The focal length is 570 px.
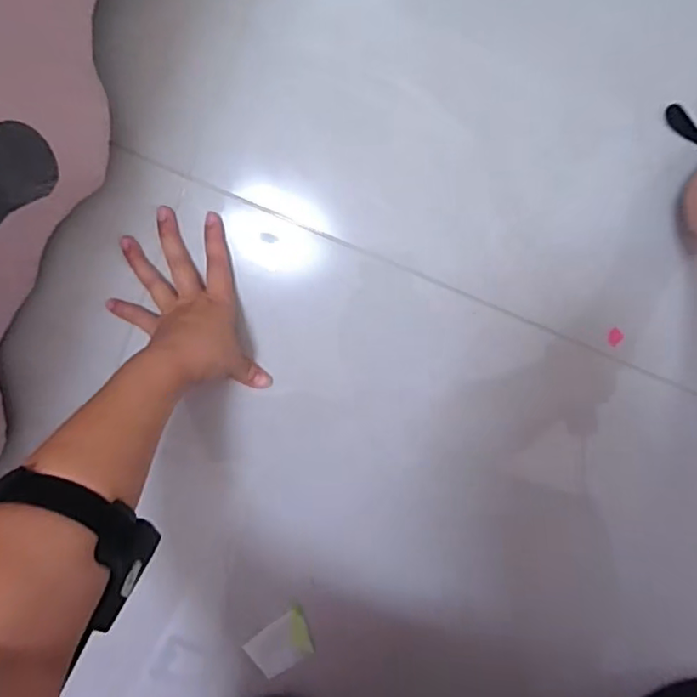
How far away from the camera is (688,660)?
0.526m

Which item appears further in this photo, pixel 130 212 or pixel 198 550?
pixel 198 550

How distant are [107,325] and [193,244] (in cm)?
10.3

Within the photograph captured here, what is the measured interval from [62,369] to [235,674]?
1.054 feet

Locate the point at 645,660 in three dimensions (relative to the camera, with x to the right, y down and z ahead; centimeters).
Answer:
(28.6, 30.0, 56.0)

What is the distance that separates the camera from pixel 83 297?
0.485 meters

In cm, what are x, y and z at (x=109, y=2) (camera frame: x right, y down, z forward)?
(-17.9, -26.0, 42.2)

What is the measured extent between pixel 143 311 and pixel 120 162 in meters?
0.124

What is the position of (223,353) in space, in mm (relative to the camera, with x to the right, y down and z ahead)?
(-97, 4, 445)

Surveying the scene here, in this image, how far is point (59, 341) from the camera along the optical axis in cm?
48.9

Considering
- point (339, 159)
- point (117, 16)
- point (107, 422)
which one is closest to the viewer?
point (107, 422)

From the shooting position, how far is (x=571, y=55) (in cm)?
48.9

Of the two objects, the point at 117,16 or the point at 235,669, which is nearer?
the point at 117,16

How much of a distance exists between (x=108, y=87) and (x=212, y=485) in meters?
0.346

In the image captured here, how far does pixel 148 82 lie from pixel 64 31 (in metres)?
0.083

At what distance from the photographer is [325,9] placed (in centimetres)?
48.1

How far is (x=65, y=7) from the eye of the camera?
0.372 metres

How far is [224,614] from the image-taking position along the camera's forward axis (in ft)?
1.761

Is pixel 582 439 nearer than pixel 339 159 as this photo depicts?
No

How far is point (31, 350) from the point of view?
48.6 cm

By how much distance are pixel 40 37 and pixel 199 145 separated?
0.142 meters

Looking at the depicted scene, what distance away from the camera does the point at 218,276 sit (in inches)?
18.98

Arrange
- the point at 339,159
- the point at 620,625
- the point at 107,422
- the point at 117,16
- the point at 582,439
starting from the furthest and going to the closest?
the point at 582,439
the point at 620,625
the point at 339,159
the point at 117,16
the point at 107,422
